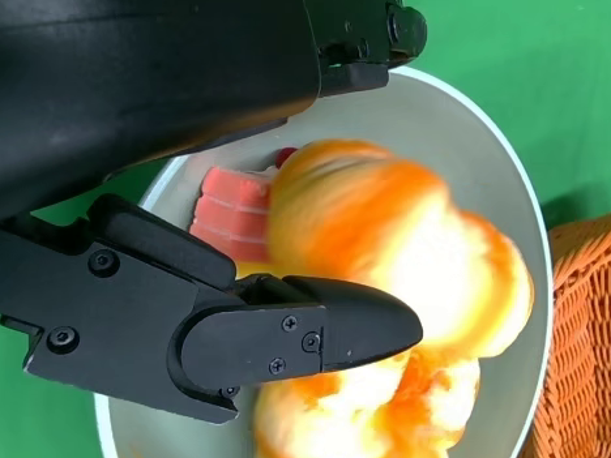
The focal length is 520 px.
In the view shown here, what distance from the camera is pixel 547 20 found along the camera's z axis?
334mm

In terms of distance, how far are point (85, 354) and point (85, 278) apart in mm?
15

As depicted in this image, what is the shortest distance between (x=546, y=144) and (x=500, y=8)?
0.331 feet

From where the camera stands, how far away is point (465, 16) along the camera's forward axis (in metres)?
0.305

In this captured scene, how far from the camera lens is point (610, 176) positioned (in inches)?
15.89

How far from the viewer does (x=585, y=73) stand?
363mm

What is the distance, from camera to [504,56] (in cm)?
32.2

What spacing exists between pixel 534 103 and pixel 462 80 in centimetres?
6.7

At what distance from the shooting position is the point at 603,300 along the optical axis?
40.3 centimetres

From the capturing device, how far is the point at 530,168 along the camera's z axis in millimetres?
356

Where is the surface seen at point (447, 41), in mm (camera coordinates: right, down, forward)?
(85, -112, 303)

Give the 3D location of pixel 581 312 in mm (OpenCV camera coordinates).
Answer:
(223, 67, 397)

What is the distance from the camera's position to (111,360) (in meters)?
0.103

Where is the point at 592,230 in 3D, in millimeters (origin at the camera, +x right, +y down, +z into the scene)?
(175, 1, 302)

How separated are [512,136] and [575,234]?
0.251 ft

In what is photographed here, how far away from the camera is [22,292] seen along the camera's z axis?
93 millimetres
